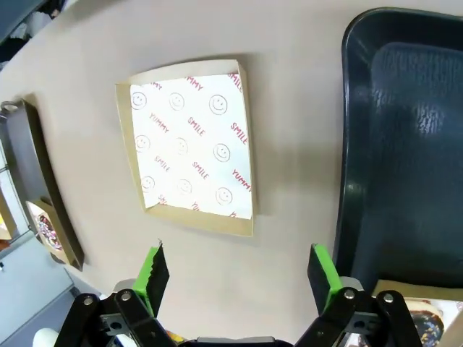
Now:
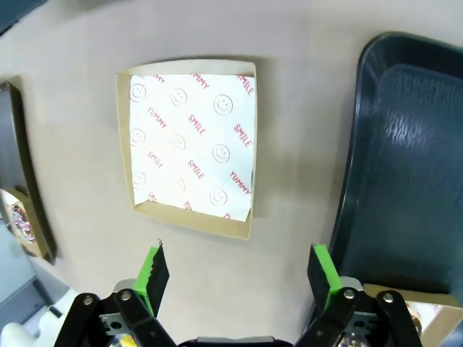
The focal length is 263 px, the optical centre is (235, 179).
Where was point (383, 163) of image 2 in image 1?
[386, 150]
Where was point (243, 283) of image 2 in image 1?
[257, 280]
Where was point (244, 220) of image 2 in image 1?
[249, 217]
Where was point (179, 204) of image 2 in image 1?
[187, 206]
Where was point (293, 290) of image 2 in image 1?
[307, 287]
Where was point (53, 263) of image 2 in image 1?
[80, 269]
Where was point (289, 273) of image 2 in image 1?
[301, 270]
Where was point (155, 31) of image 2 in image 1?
[147, 40]
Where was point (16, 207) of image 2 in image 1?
[42, 217]
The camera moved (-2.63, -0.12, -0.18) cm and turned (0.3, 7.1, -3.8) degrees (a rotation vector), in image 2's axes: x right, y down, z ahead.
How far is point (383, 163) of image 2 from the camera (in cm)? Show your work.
Match in image 1: (386, 150)
Lens distortion: too large to triangulate
Depth by eye ≈ 18.3 cm
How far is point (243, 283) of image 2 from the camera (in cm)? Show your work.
Match in image 1: (257, 280)
Lens distortion: too large to triangulate
Depth by eye ≈ 28.2 cm
